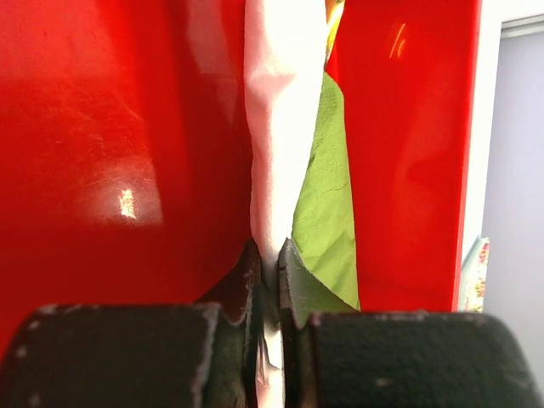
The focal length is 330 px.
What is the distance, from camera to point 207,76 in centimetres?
13.6

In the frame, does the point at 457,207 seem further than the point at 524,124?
No

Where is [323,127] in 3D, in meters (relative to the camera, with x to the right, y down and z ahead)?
(0.023, -0.037, 0.157)

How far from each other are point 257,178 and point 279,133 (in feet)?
0.058

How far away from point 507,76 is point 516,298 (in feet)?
1.701

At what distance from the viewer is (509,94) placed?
0.704 m

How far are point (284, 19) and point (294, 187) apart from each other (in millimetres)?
54

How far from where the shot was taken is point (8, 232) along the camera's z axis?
9.3 centimetres

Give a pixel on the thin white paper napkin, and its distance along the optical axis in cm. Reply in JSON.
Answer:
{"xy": [281, 103], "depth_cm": 10.6}

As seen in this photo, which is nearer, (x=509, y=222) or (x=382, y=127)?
(x=382, y=127)

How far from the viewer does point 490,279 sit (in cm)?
82.1

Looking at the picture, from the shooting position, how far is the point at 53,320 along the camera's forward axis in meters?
0.034

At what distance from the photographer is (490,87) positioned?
2.024 feet

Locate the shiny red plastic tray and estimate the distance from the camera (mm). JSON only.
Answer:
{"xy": [128, 128], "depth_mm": 115}

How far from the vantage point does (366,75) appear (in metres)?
0.190

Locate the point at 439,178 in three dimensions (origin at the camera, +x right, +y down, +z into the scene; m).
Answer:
(0.093, -0.015, 0.186)

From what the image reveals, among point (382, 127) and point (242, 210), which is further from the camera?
point (382, 127)

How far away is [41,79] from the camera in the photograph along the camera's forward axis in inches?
3.67

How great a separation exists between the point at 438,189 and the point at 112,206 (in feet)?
0.545
